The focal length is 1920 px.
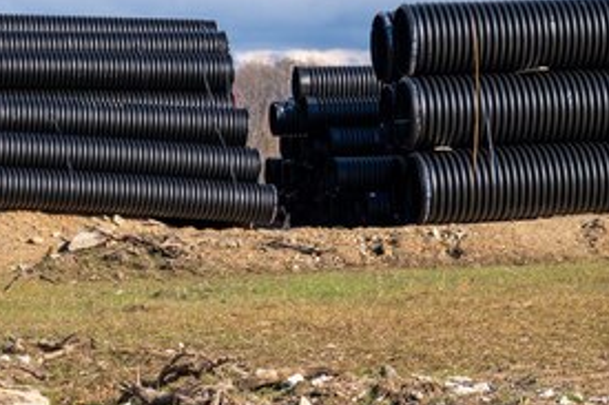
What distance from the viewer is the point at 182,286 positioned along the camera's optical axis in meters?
20.8

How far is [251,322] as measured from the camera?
15.5 metres

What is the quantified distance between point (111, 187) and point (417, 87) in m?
4.83

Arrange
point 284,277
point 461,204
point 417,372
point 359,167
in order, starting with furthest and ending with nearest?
point 359,167
point 461,204
point 284,277
point 417,372

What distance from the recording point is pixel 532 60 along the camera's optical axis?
26.6 metres

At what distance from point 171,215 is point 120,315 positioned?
471 inches

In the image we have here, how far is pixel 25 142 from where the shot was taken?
27751 millimetres

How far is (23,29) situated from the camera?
1151 inches

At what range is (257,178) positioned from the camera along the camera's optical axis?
29657 millimetres

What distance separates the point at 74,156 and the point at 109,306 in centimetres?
1045

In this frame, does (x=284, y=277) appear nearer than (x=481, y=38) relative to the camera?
Yes

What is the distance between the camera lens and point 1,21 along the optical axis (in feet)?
96.9

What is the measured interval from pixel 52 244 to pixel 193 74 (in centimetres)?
476

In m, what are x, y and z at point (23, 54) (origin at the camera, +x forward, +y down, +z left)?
(28.58, -2.21, 4.20)

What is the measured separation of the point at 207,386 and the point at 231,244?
40.9 feet

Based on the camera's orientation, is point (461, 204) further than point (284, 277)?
Yes

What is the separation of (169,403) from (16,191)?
16412 mm

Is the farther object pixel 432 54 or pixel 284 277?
pixel 432 54

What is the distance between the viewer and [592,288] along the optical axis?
61.1 feet

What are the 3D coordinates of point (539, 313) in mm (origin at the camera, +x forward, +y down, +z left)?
(15599, 896, -1902)

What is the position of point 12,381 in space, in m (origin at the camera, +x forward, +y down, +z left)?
(12.36, 1.15, 1.87)

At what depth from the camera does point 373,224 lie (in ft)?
104

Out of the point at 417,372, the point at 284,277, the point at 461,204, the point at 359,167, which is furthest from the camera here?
the point at 359,167
